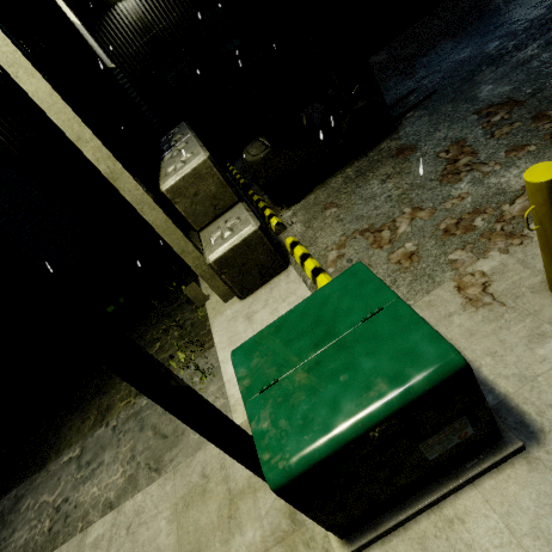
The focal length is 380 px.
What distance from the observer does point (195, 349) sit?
6699mm

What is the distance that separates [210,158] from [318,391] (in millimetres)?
4487

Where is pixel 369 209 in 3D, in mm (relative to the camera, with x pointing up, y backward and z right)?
(993, -5843, 1394)

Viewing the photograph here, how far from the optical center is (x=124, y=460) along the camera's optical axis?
5.55m

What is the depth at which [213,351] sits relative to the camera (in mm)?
6333

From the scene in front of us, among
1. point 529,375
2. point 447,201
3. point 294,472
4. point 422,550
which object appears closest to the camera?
point 294,472

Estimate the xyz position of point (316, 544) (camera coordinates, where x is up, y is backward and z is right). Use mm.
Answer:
(-2049, -2925, 298)

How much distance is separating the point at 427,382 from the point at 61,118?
4798 millimetres

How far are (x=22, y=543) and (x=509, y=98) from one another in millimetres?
9811

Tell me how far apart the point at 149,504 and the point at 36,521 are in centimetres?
316

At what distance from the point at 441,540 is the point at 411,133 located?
6.05 metres

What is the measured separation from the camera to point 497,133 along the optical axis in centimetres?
547

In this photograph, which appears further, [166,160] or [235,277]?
[166,160]

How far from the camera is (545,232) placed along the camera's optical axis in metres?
2.90

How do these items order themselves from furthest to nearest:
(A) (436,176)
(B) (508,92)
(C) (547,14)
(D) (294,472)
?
(C) (547,14) → (B) (508,92) → (A) (436,176) → (D) (294,472)

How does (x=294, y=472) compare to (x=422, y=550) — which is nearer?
(x=294, y=472)

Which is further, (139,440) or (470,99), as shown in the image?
(470,99)

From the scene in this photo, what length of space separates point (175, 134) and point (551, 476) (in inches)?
333

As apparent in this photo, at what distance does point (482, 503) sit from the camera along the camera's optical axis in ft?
8.50

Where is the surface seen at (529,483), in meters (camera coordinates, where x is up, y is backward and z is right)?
(-1.33, -2.54, 1.62)

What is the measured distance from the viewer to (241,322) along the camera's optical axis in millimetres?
5768

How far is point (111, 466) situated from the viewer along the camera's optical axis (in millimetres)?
5613

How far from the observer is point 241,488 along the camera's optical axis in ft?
11.7
